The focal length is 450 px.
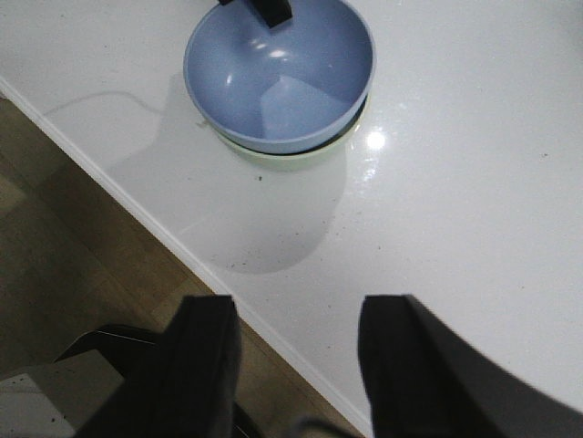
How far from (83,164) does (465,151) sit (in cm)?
33.0

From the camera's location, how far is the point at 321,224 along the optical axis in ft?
1.195

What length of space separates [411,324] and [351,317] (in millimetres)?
249

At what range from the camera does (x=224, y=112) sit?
364 mm

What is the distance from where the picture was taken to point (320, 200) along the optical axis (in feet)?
1.223

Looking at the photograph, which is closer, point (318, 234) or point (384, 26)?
point (318, 234)

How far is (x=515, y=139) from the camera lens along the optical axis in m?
0.396

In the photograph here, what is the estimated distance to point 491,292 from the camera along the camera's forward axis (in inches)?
13.51

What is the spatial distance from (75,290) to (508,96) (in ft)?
3.461

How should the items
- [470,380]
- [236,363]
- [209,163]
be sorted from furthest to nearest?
1. [209,163]
2. [236,363]
3. [470,380]

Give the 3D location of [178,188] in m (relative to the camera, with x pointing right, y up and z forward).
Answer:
(-0.093, 0.017, 0.377)

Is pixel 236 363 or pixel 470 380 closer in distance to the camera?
pixel 470 380

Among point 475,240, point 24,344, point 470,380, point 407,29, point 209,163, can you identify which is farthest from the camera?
point 24,344

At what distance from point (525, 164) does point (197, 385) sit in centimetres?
38.3

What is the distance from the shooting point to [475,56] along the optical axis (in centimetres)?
43.2

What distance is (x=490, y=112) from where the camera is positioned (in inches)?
16.02

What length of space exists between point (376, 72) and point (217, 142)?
6.48 inches

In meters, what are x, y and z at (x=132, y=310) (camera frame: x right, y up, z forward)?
(-0.379, -0.248, 1.096)

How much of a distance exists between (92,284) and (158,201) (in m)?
0.860

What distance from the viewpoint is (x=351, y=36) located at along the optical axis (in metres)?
0.350

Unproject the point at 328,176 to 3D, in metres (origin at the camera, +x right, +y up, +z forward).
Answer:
(0.034, 0.027, 0.382)

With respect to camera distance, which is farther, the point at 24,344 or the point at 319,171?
the point at 24,344

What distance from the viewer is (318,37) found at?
0.373 metres
